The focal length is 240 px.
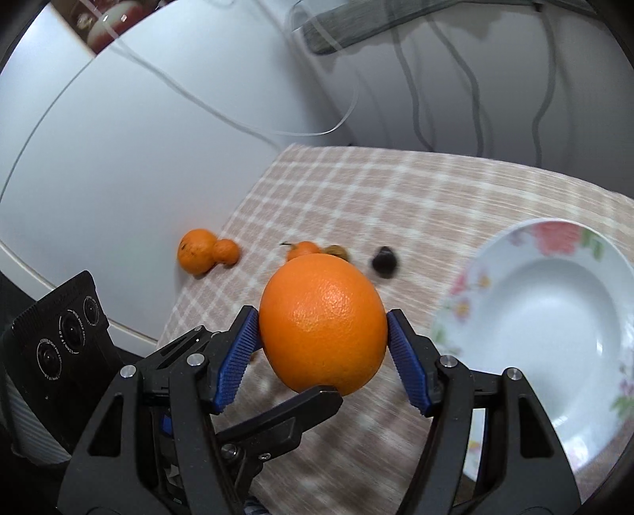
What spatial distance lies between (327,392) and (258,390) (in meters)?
0.158

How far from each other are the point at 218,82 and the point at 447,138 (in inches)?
17.24

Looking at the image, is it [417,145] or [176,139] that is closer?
[176,139]

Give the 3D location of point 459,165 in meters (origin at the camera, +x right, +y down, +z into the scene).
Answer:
(0.150, -0.091, 0.219)

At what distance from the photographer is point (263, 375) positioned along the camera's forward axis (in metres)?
0.207

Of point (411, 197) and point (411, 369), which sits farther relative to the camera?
point (411, 197)

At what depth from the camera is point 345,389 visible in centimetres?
9.3

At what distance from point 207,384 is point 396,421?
5.37 inches

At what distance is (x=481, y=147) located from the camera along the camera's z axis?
35.9 cm

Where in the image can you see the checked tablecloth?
[396, 190]

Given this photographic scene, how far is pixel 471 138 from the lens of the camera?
356 mm

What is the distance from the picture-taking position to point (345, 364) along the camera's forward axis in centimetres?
8.7

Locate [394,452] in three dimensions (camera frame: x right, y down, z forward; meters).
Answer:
(0.052, 0.140, 0.119)

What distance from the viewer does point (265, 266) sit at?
28.6cm

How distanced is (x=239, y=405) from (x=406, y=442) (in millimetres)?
161

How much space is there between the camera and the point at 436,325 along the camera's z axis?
130mm

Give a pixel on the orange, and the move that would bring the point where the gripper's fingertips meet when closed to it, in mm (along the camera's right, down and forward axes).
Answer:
(323, 323), offset (0, -9, -39)

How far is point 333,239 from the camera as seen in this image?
257 mm

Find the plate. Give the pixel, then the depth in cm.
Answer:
(527, 237), 12.3 cm

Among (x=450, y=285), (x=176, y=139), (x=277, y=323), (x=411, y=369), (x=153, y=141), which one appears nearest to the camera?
(x=411, y=369)
